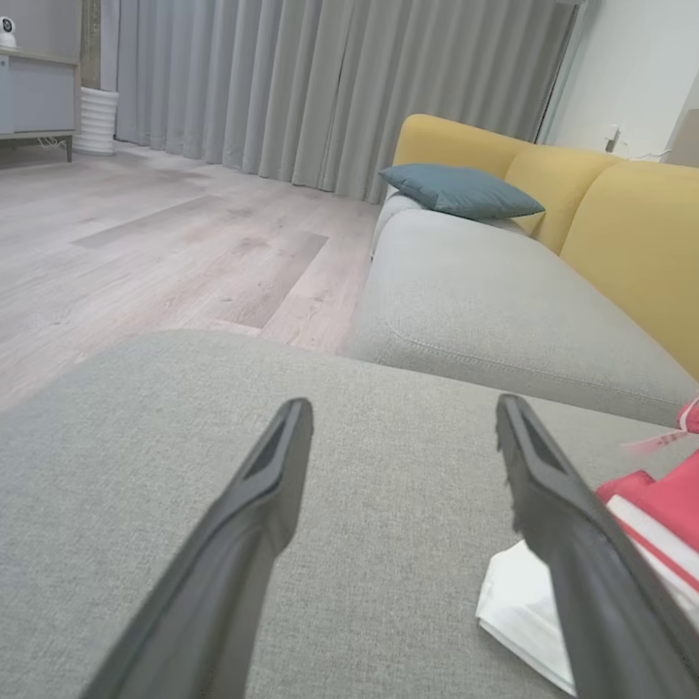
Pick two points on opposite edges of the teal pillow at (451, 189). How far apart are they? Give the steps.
Physical span ≈ 63.2 cm
Edges: (380, 175), (543, 208)
Span in the image = √((543 − 380)² + (208 − 175)²) = 166 px
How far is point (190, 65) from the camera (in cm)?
321.4
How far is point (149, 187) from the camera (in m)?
2.397
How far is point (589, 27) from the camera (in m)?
2.753
